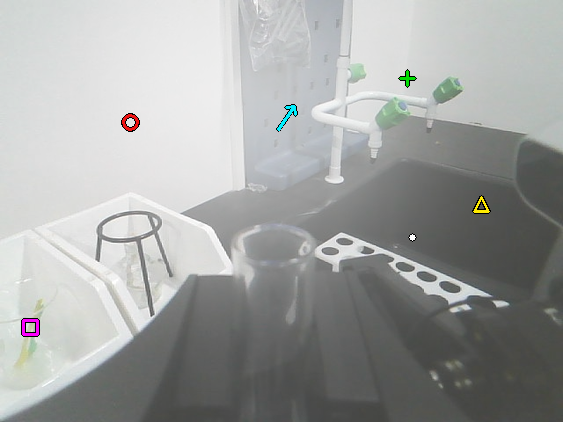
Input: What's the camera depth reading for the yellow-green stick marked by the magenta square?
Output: 47.1 cm
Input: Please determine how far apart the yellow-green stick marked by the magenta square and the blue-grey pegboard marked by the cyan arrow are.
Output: 73.9 cm
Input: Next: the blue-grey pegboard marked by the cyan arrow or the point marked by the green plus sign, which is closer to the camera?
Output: the blue-grey pegboard marked by the cyan arrow
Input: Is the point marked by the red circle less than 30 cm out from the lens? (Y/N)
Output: N
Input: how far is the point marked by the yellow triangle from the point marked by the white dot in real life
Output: 20.5 cm
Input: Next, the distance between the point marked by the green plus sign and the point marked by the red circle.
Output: 112.8 cm
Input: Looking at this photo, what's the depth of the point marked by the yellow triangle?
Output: 105.2 cm
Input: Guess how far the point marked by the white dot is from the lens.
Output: 118.9 cm
